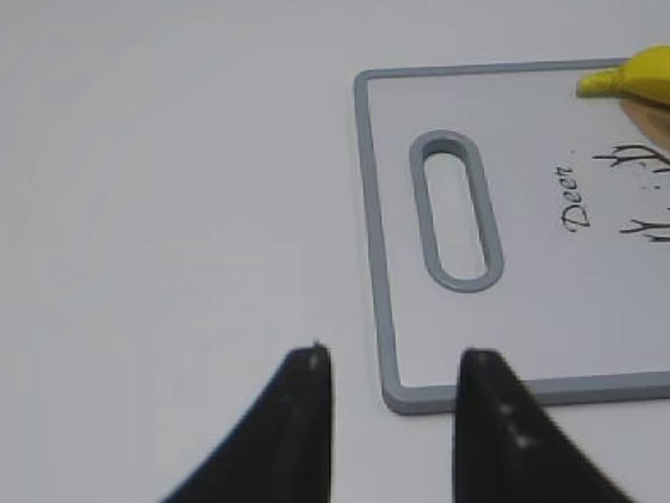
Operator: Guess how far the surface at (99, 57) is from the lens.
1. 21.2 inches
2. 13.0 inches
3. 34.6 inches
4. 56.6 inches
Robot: 1
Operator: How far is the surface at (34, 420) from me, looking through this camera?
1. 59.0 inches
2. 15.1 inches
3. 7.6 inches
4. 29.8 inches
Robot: 2
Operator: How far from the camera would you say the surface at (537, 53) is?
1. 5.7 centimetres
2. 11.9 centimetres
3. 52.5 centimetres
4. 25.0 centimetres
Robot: 3
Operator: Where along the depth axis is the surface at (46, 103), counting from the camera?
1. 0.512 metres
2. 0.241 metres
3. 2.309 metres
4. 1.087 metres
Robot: 1
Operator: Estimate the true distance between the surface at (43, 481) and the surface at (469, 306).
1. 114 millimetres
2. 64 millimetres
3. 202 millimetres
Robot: 3
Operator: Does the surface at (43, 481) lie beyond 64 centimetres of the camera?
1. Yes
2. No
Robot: 2
